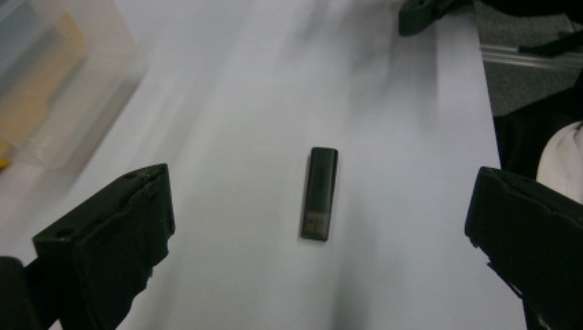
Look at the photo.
What's the grasp width for the stick @ <319, 193>?
Answer:
0.7 inches
depth of the stick @ <319, 193>
Answer:
7.3 inches
I need the length of the stick @ <319, 193>.
Answer:
2.4 inches
